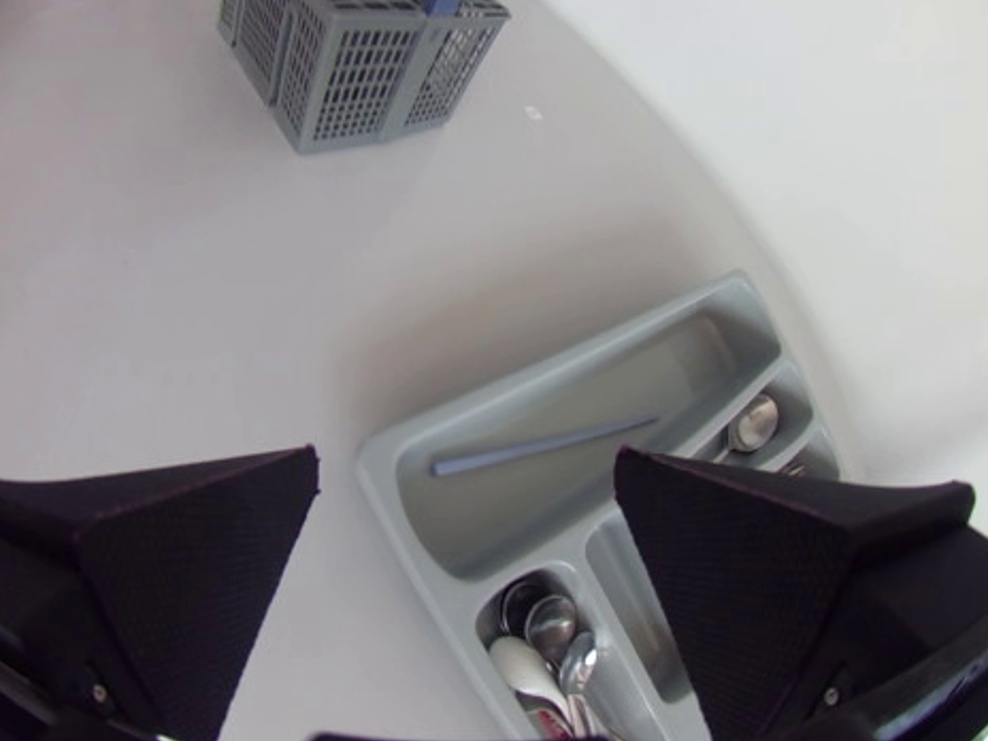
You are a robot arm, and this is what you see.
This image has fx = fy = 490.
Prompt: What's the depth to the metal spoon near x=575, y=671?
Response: Close to 20.7 cm.

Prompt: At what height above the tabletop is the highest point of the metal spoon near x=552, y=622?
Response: Its top is 2.8 cm up.

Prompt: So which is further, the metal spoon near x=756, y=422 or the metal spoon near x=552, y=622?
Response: The more distant is the metal spoon near x=756, y=422.

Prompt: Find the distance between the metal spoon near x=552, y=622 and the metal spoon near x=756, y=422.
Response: About 25.1 cm, straight-line.

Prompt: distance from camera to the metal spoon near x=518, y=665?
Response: 20.1 cm.

